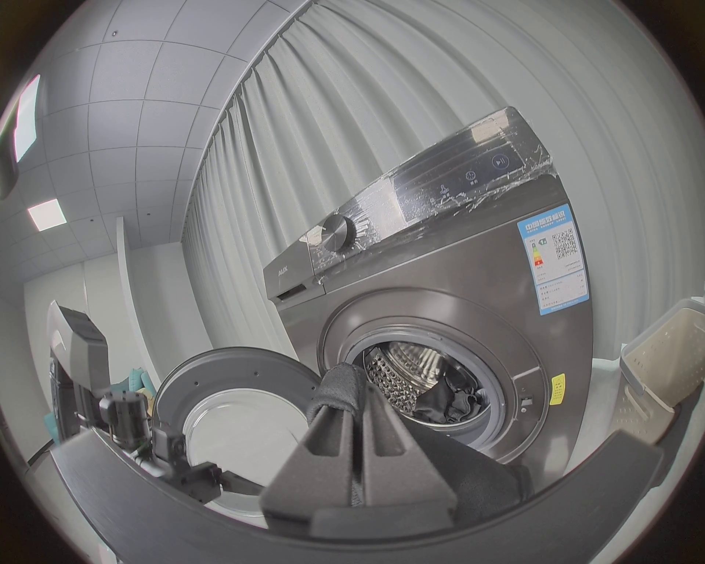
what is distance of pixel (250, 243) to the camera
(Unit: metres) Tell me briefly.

I'd say 1.400 meters.

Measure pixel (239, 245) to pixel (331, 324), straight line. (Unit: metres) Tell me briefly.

About 1.532 meters.

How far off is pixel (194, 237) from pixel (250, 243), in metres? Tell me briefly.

Just about 2.164 meters.

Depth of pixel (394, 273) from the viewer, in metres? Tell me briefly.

0.261 meters, roughly.

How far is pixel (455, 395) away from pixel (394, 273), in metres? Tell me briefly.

Roughly 0.445 meters.

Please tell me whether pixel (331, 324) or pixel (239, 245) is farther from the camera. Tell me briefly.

Pixel (239, 245).

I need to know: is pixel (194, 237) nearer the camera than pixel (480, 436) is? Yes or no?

No

